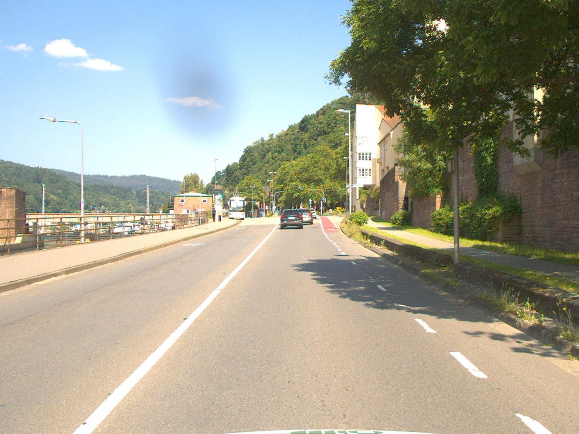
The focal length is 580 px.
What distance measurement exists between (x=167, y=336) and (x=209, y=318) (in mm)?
1167

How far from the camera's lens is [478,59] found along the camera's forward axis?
8.64 metres

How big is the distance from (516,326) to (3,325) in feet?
23.5

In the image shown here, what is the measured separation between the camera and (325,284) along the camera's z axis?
11887mm

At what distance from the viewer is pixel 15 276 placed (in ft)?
47.2

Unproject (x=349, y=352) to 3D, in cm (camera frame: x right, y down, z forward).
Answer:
(65, 139, 630)

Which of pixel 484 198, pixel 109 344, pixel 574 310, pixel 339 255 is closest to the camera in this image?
pixel 109 344

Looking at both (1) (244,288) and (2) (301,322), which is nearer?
(2) (301,322)

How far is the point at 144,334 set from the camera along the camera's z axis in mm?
7333

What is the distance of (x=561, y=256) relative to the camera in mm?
13885

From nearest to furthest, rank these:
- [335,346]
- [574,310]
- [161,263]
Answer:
1. [335,346]
2. [574,310]
3. [161,263]

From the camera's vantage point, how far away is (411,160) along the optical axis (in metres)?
32.4

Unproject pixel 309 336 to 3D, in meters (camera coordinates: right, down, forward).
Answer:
(0.25, 1.42, 7.25)

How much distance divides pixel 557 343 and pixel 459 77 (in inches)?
165

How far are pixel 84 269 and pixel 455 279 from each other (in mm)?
10363

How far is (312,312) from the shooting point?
8837 millimetres

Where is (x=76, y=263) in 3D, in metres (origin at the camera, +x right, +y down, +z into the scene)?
(-6.26, 1.29, 17.35)

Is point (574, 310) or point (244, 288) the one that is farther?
point (244, 288)

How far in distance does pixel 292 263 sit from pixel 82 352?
10415 mm

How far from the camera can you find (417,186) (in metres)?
33.3

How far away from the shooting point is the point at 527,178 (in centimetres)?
2125

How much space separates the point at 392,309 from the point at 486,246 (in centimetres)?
1058

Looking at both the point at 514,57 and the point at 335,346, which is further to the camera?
the point at 514,57
